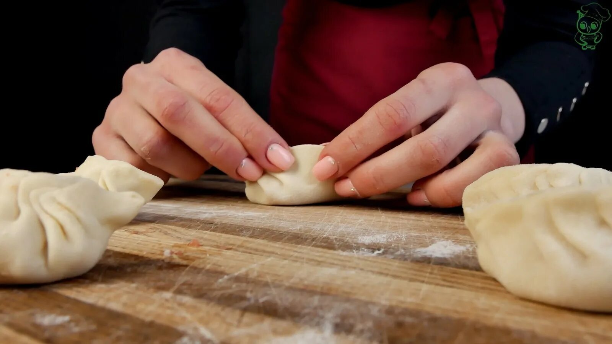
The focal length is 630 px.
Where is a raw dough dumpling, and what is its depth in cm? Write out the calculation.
Location: (118, 176)
Opposite edges: (65, 174), (160, 187)
Apparent size = √((160 − 65)² + (187 − 174)²) = 96 px
Actual size ≈ 4.9 cm
Distance from the camera = focal length × actual size / apparent size = 630 × 4.9 / 96 = 32.2 cm
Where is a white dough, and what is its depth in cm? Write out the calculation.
Location: (293, 182)
Opposite edges: (247, 196), (333, 179)
Apparent size = √((333 − 247)² + (196 − 179)²) = 88 px
Actual size ≈ 5.3 cm
Distance from the camera = focal length × actual size / apparent size = 630 × 5.3 / 88 = 37.9 cm
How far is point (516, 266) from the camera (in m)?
0.243
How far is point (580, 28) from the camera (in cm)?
46.3
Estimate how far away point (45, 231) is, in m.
0.257
